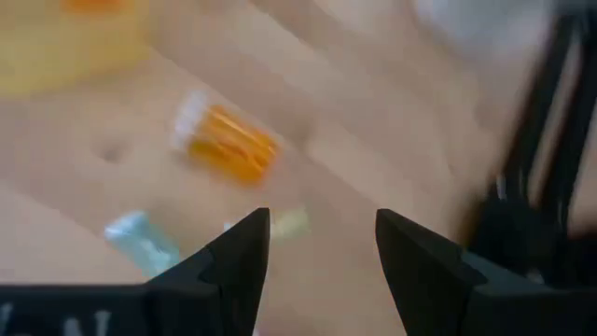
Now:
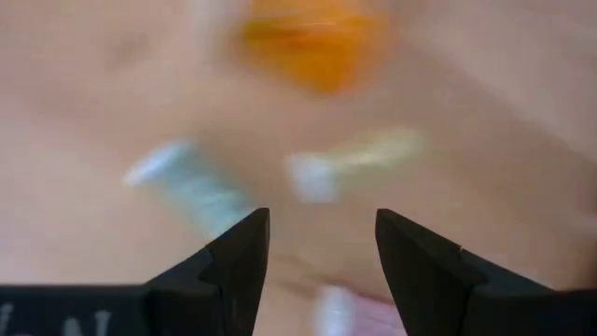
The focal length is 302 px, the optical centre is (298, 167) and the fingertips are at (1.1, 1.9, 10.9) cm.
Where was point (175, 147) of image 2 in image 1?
[139, 215]
